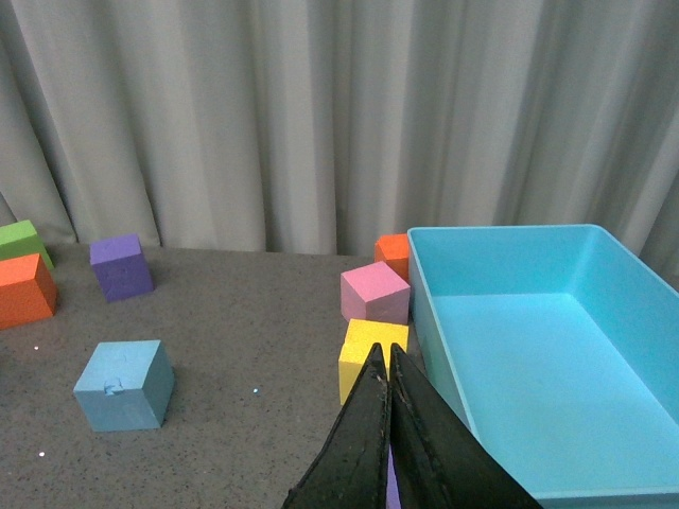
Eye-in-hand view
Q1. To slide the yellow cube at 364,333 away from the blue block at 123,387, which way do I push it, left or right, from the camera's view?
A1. right

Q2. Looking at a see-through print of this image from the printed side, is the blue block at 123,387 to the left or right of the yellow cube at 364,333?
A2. left

